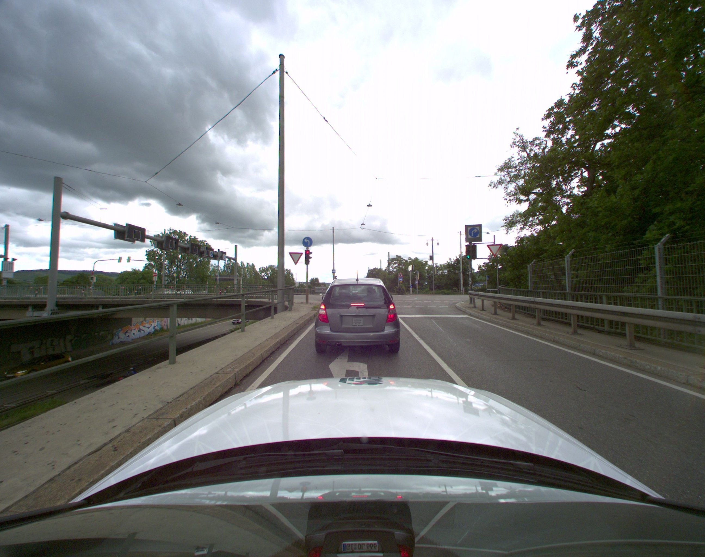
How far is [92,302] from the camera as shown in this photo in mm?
16894

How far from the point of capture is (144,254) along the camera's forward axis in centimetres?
6876

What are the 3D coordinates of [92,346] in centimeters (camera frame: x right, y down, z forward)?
(-3371, 878, 3353)

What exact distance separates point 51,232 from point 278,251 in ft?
54.2

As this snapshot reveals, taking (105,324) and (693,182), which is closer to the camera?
(693,182)

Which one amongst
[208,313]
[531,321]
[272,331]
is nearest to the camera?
[272,331]

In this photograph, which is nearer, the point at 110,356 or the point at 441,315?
the point at 441,315

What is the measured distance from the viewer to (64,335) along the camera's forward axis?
30285 mm

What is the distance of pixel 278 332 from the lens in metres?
6.69

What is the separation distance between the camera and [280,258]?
1174 cm

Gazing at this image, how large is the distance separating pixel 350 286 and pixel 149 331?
171ft

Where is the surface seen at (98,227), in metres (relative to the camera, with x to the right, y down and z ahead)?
(-19.27, -3.65, 19.66)

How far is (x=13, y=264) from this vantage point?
129ft

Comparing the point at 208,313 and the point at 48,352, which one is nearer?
the point at 208,313

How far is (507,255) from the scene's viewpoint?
16675 mm

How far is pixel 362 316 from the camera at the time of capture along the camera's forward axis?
205 inches

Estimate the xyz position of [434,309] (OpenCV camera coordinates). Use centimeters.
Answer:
(394, 166, 1350)

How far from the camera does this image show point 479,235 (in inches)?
599

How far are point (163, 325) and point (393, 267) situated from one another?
5411 cm

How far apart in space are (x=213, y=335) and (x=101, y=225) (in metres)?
26.9

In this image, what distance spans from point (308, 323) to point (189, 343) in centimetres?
3532

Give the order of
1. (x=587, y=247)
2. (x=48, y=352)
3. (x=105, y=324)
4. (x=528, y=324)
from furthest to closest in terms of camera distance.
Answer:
(x=105, y=324) → (x=48, y=352) → (x=587, y=247) → (x=528, y=324)

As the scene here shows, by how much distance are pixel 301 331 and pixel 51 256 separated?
19.9 m
